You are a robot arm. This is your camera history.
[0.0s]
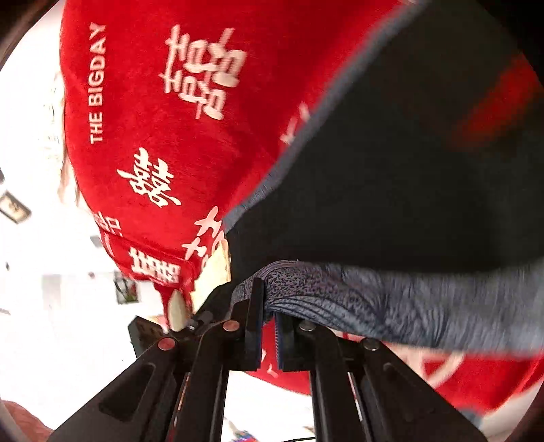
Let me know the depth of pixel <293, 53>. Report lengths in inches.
8.3
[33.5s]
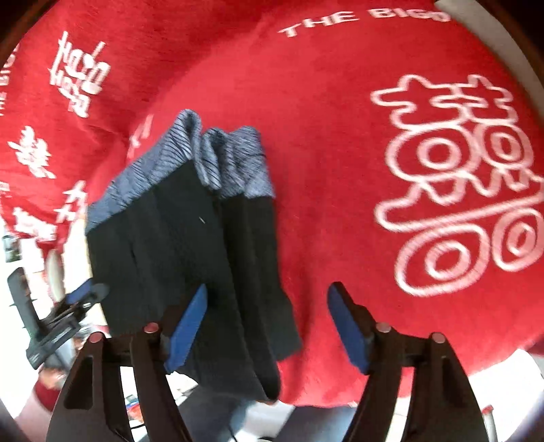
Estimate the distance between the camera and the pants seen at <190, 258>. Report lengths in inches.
5.1
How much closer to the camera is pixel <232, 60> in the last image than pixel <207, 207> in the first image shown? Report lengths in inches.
14.1
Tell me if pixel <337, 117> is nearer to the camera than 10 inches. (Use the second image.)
Yep
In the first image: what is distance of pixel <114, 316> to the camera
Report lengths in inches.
86.7
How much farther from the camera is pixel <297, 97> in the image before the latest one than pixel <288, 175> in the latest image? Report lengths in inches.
5.2
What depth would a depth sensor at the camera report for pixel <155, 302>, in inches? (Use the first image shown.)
104.1
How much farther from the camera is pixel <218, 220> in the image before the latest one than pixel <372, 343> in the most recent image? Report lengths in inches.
21.4
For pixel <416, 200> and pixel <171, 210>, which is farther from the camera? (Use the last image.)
pixel <171, 210>
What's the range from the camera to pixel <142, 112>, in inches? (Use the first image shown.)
12.0
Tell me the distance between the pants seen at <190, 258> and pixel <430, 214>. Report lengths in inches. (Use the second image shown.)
6.3
